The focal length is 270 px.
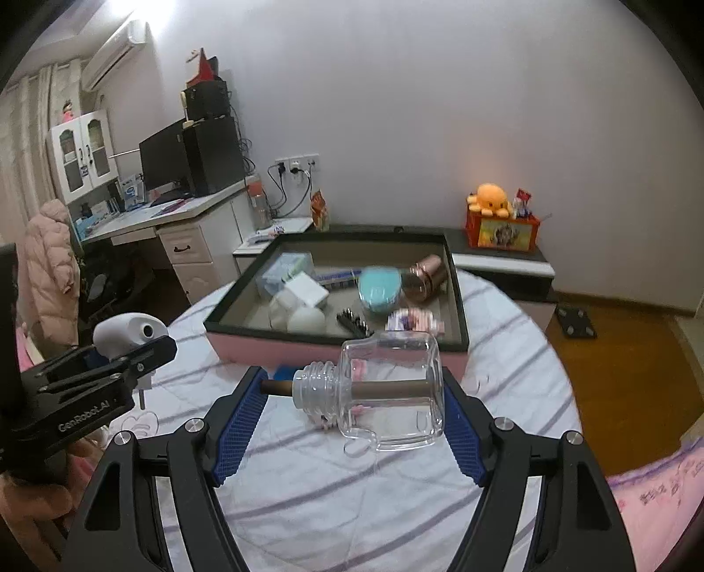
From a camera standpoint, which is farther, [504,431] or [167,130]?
[167,130]

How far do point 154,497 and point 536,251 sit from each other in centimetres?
140.1

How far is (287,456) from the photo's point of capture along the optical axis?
20.9cm

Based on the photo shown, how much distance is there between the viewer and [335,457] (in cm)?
20.7

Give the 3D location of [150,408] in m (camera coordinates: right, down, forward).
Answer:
(-0.237, 0.129, 0.246)

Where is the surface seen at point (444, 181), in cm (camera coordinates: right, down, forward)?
(46.9, -58.3, 116.0)

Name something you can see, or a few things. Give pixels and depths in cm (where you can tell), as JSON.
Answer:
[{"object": "pink box", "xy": [335, 348]}, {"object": "striped bedspread", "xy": [506, 335], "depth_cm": 28.8}, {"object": "clear glass bottle", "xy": [387, 396]}, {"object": "teal-lidded jar", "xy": [379, 288], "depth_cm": 33.1}]

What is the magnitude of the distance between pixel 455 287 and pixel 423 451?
18.8 centimetres

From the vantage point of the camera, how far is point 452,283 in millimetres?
323

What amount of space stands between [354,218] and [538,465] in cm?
142.6

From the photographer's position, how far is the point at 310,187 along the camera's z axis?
1335 millimetres

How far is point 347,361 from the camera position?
109 mm

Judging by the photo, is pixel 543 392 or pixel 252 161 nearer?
pixel 543 392

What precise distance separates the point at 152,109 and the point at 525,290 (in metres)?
2.469

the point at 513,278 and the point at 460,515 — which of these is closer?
the point at 460,515

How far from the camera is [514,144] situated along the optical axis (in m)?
0.940

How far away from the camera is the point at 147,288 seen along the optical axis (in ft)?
6.490

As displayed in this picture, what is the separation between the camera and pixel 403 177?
1.201 metres
